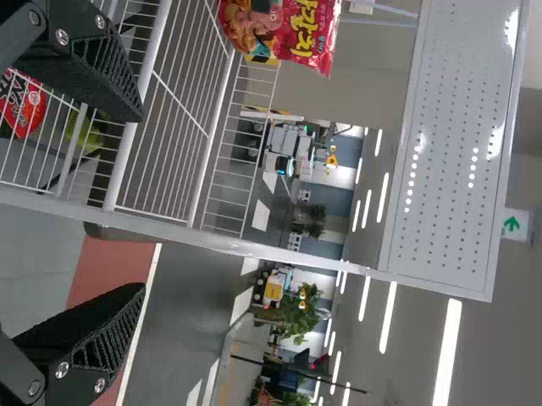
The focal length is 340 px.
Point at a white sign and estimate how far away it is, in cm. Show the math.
Position in the image: (518, 238)
Opposite edges: (514, 240), (518, 208)
Span in the image = √((518 - 514)² + (240 - 208)²) = 32 px
Physical span ≈ 23.3 cm
Depth = focal length × physical span / span in the image = 340 × 23.3 / 32 = 247.6 cm
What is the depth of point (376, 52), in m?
1.69
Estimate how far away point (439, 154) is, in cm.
58.8
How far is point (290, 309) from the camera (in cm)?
852.4
